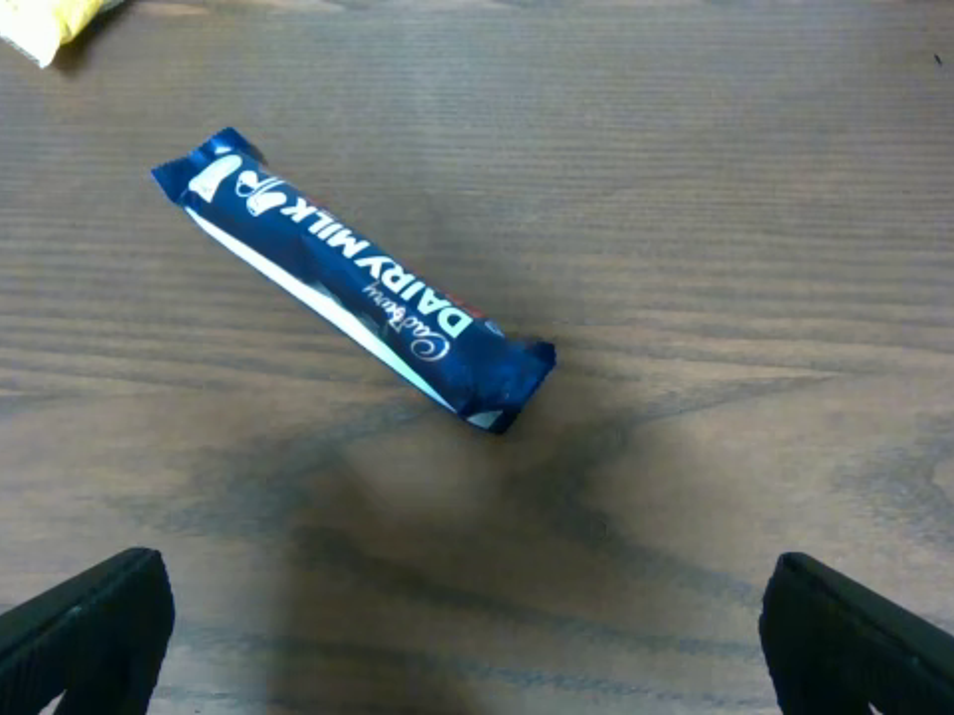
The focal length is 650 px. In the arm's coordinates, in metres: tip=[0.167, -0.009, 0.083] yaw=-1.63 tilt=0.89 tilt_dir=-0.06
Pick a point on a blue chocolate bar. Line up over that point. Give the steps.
Blue chocolate bar: at (481, 370)
Where the gripper would land: (456, 620)
Offset right in the picture ≈ 0.007 m
Offset up in the picture ≈ 0.068 m
Picture right, in the arm's axes = (cos(yaw), sin(yaw)) = (cos(-1.63), sin(-1.63)) = (-0.059, -0.998)
Picture up, in the arm's axes = (-sin(yaw), cos(yaw)) = (0.998, -0.059)
Move = offset right · picture right + offset up · picture up = 0.007 · (-0.059, -0.998) + 0.068 · (0.998, -0.059) = (0.067, -0.011) m
Goal = tip + move = (0.167, -0.009) + (0.067, -0.011) = (0.234, -0.020) m
Length of the move = √(0.067² + (-0.011)²) = 0.068 m
Lined up before moving (within 0.02 m)? 0.068 ≥ 0.02, so no
